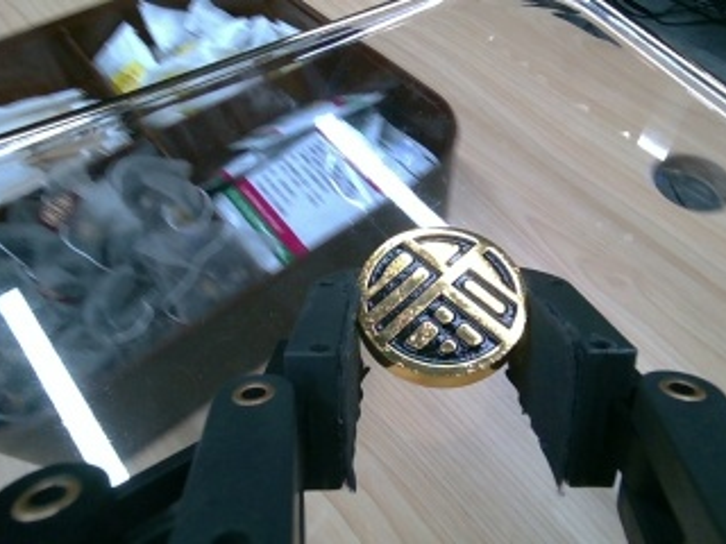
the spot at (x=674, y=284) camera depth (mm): 256
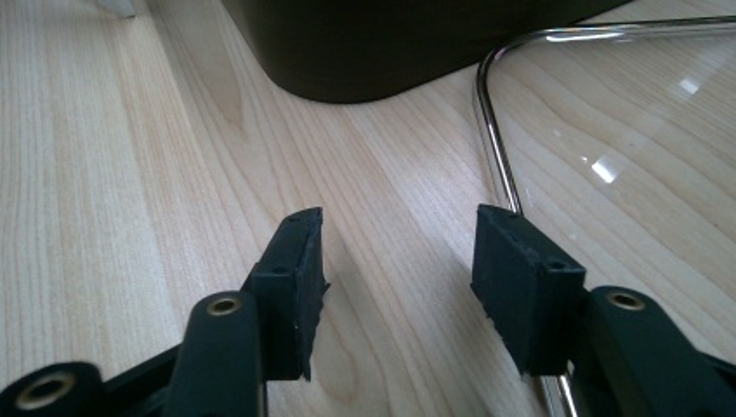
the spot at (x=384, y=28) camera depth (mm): 125
